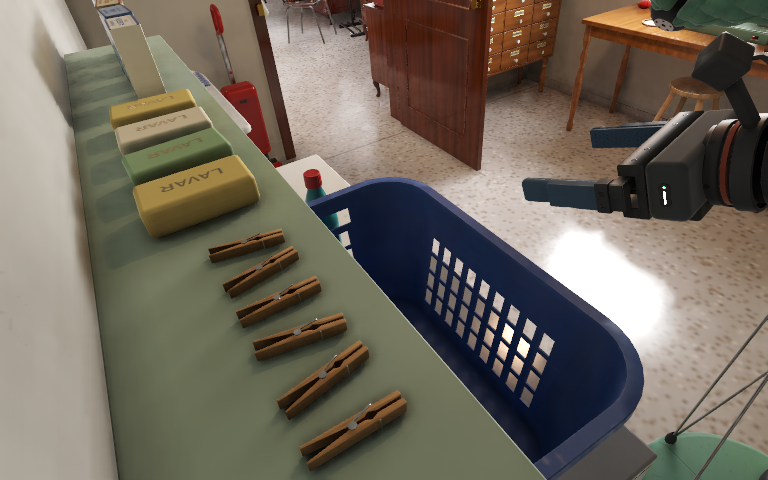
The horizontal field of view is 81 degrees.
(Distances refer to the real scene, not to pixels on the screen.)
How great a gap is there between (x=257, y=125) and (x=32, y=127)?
2.450m

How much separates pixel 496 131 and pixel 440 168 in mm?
673

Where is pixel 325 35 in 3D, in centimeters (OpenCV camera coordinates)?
(-75.0, -262.3, 576.7)

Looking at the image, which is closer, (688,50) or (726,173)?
(726,173)

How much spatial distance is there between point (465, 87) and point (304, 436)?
2.710 metres

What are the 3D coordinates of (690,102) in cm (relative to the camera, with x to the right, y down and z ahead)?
(205.2, -92.1, 301.1)

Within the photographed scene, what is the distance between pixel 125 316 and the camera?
0.387 meters

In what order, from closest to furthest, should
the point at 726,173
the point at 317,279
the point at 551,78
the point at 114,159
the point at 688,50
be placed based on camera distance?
the point at 726,173, the point at 317,279, the point at 114,159, the point at 688,50, the point at 551,78

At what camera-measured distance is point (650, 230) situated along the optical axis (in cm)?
238.8

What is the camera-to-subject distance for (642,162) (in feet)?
1.104

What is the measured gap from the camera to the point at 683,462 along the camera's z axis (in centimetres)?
127.9

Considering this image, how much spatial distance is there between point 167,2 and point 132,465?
2763 mm

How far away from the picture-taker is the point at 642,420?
1603 millimetres

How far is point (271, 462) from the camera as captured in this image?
0.921 feet

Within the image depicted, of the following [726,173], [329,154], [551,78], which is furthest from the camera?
[551,78]

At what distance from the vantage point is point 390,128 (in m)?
3.558

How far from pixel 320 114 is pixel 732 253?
3028mm

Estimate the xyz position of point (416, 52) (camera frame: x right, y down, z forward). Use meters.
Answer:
(0.219, -1.262, 3.028)

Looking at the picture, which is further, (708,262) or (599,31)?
(599,31)

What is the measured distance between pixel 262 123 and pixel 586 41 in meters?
2.139

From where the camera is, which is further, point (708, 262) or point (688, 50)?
point (688, 50)

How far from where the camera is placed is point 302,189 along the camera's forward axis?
1367 millimetres

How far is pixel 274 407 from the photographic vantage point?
1.017 feet
